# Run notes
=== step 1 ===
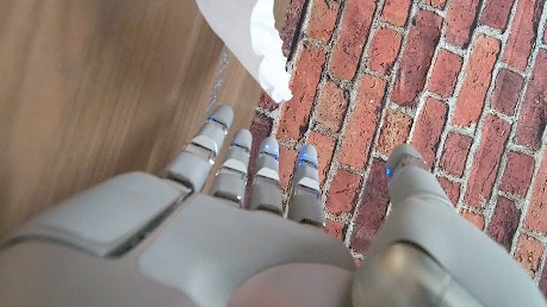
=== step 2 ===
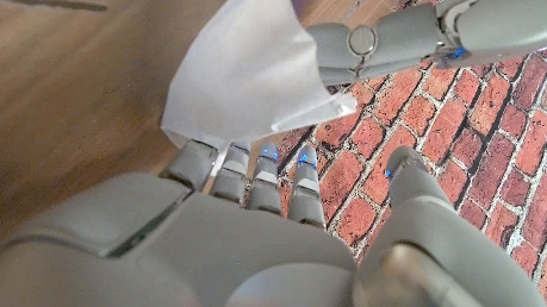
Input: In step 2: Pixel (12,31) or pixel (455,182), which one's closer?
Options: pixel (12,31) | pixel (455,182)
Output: pixel (12,31)
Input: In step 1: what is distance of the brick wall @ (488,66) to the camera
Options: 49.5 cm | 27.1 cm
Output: 49.5 cm
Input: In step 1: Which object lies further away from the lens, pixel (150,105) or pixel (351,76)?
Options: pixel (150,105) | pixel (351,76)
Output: pixel (351,76)
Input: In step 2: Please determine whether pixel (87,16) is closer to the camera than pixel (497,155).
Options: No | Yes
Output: Yes
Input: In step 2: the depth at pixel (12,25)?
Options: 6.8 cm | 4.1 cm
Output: 6.8 cm
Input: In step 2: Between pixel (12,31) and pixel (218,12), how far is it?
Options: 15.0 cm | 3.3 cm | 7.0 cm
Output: 7.0 cm
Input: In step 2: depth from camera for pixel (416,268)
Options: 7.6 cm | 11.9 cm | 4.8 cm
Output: 4.8 cm
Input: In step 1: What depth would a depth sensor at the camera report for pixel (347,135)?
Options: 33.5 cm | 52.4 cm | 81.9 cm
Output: 52.4 cm
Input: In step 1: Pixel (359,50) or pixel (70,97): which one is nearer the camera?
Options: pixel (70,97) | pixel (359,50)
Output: pixel (70,97)
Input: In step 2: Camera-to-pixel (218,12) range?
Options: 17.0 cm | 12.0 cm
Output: 12.0 cm
